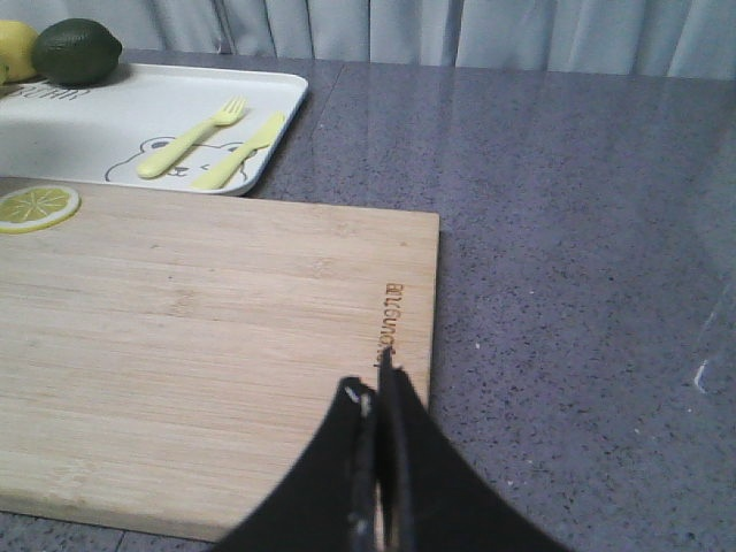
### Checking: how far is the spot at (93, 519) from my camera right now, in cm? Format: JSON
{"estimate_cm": 23.4}

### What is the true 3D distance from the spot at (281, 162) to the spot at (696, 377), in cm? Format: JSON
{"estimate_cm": 35.1}

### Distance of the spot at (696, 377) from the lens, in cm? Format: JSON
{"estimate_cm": 30.6}

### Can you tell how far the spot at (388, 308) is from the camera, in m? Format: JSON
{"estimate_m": 0.322}

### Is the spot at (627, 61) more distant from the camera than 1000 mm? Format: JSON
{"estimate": false}

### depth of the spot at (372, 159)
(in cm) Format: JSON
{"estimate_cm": 50.7}

